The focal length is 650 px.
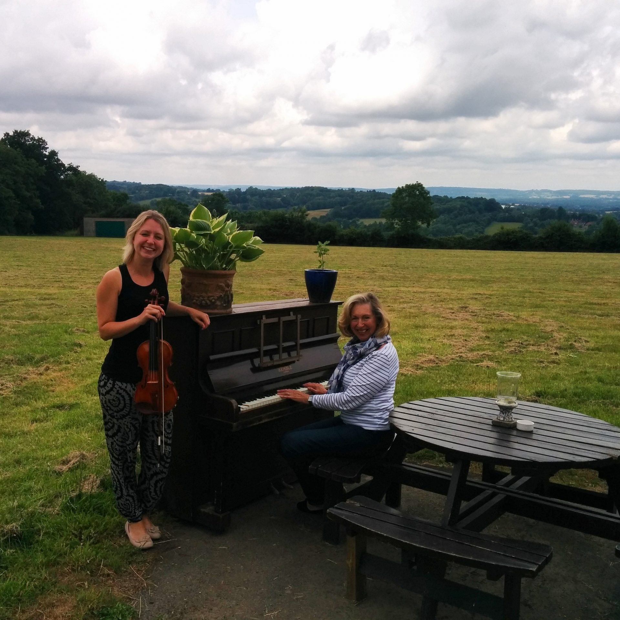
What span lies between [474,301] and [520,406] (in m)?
13.9

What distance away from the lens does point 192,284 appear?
4289 mm

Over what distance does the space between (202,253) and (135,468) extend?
1.54m

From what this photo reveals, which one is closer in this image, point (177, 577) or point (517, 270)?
point (177, 577)

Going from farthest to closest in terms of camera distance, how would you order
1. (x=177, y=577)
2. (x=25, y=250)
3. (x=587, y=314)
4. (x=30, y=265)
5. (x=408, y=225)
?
(x=408, y=225) → (x=25, y=250) → (x=30, y=265) → (x=587, y=314) → (x=177, y=577)

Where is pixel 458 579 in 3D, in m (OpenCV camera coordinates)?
(0.86, 1.57, 3.78)

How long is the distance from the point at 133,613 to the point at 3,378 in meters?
5.96

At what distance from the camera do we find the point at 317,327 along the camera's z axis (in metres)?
5.31

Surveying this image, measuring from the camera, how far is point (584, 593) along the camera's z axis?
12.1ft

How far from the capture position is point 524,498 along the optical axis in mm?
3902

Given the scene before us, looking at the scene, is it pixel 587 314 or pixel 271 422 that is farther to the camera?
pixel 587 314

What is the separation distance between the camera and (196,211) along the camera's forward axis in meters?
4.34

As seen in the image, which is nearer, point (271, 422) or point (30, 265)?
point (271, 422)

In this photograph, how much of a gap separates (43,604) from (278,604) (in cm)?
124

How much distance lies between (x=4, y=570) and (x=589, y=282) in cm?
2396

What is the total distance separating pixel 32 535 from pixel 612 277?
87.6 feet

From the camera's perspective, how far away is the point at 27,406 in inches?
288

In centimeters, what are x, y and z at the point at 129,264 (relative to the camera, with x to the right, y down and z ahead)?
(-107, -27, 386)

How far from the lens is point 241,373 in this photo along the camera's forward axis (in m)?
4.39

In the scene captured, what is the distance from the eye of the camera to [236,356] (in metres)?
4.41

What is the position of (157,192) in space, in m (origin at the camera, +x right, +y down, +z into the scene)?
(-14.36, -10.99, 61.03)

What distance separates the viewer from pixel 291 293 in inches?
724

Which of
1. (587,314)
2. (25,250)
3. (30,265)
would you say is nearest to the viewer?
(587,314)
